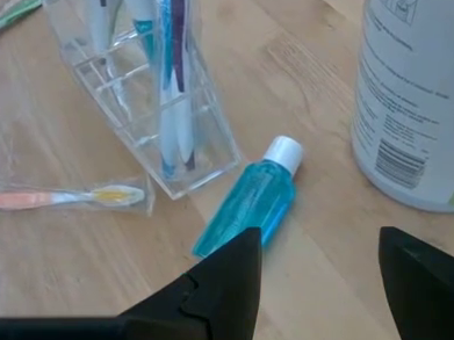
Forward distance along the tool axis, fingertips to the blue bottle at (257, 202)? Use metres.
0.110 m

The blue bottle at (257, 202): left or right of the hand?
Left

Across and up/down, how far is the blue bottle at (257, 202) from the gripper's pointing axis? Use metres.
0.027 m to the left / 0.038 m down

